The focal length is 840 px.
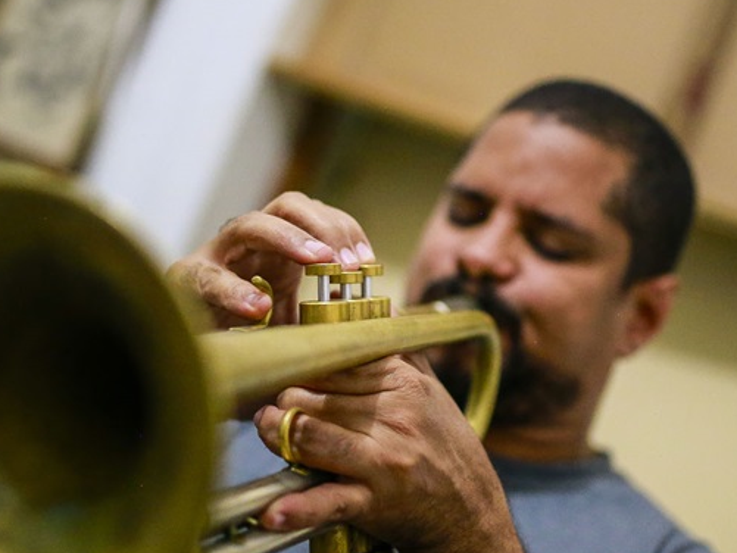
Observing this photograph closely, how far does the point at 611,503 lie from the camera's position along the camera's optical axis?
0.85 metres

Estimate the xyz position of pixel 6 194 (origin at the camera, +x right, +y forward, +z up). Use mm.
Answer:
(-176, 422, 39)

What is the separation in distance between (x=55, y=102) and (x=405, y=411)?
1.61m

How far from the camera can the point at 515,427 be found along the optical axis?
839 mm

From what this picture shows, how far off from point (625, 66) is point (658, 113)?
0.33ft

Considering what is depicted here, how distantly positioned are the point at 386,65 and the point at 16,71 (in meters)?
0.94

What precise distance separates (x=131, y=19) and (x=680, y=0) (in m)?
1.15

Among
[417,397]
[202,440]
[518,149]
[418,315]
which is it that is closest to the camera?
[202,440]

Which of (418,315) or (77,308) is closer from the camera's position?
(77,308)

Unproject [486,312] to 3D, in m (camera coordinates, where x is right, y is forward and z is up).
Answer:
(0.11, 0.78, -0.03)

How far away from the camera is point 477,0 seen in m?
1.50

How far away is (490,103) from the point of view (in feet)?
4.84

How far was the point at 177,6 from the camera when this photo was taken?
6.12 feet

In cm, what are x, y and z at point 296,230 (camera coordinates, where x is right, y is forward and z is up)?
(-5, 61, 3)

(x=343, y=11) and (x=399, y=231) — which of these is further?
(x=343, y=11)

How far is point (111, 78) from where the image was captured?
1.85 meters

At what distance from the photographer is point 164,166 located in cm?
175

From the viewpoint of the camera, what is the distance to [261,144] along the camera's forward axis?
1735 mm

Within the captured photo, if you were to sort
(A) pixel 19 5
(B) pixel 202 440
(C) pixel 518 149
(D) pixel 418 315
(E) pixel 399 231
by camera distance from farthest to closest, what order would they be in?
(A) pixel 19 5 → (E) pixel 399 231 → (C) pixel 518 149 → (D) pixel 418 315 → (B) pixel 202 440

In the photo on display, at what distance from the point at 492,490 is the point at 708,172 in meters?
0.90

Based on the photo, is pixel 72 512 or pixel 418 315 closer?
pixel 72 512

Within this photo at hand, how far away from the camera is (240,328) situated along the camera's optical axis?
22.2 inches

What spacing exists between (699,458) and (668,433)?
0.17ft
